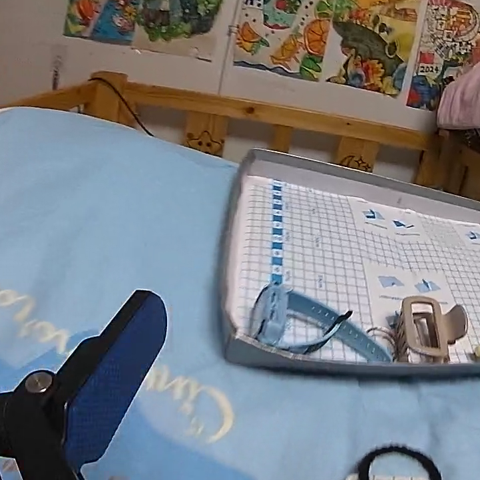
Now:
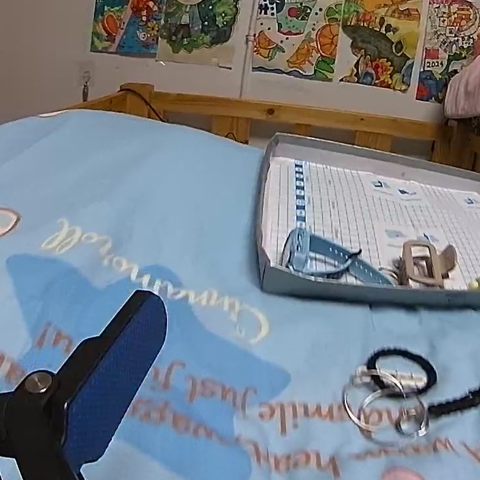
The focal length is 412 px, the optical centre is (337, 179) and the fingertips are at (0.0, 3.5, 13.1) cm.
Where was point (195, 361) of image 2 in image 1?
[139, 475]
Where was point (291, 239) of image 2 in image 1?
[265, 299]
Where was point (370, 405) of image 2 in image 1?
out of view
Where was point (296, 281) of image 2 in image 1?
[269, 357]
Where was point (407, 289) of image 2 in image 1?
[406, 364]
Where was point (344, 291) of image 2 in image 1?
[328, 367]
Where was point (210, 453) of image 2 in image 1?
out of view
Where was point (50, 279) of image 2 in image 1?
out of view
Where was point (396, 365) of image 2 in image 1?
[393, 467]
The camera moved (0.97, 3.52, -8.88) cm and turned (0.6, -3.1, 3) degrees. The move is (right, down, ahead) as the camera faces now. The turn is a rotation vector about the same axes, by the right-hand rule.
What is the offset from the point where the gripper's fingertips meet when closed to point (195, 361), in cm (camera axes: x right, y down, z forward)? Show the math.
Same point in image 1: (139, 475)
Lens distortion: too large to triangulate
Depth by eye: about 24.3 cm
Right of the camera: about -9.5 cm
Down from the camera: about 12.2 cm
Offset = (right, down, depth) - fingertips = (-9.5, 12.2, 24.3) - (0.0, 3.5, 13.1) = (-9.5, 8.7, 11.2) cm
Is that point where the fingertips would close? no
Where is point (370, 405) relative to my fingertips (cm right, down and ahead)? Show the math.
Same point in image 1: out of view, so can't triangulate
Depth by eye: about 25.0 cm
Right of the camera: about 2.2 cm
Down from the camera: about 15.4 cm
Offset = (right, down, depth) - fingertips = (2.2, 15.4, 25.0) - (0.0, 3.5, 13.1) = (2.2, 11.9, 11.9) cm
Is that point where the fingertips would close? no
